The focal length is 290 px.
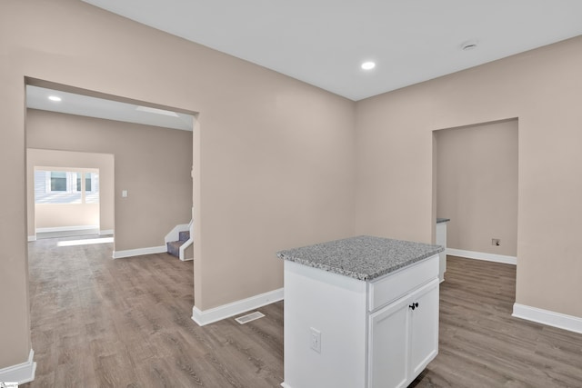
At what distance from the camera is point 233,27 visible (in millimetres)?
2654

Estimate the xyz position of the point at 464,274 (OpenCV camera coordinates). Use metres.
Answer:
(2.70, 1.26, 4.52)

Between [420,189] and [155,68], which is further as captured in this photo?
[420,189]

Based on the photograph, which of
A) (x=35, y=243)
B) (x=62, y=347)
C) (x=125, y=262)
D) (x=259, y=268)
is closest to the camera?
(x=62, y=347)

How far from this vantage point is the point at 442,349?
244 cm

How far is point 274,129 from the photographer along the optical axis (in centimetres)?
360

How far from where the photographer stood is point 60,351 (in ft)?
7.97

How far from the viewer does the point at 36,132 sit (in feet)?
16.6

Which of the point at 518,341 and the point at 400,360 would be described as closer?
the point at 400,360

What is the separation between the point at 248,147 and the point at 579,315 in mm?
3681

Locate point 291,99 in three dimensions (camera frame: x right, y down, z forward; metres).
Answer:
(0.01, -1.24, 3.79)

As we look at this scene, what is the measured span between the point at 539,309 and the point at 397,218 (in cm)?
179

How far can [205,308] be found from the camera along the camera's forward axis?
2979 millimetres

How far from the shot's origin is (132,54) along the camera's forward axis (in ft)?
8.27

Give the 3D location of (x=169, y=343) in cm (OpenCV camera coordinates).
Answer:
(-108, 132, 257)

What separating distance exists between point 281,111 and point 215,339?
266 centimetres

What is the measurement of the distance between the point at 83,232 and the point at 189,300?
8.09 metres

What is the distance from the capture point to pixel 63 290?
3.88m

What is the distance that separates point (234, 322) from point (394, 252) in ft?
6.16

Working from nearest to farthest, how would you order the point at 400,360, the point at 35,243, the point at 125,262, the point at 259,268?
1. the point at 400,360
2. the point at 259,268
3. the point at 125,262
4. the point at 35,243

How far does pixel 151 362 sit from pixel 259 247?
1.54m

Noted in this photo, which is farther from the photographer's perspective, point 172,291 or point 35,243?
point 35,243

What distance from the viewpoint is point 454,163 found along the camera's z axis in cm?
577
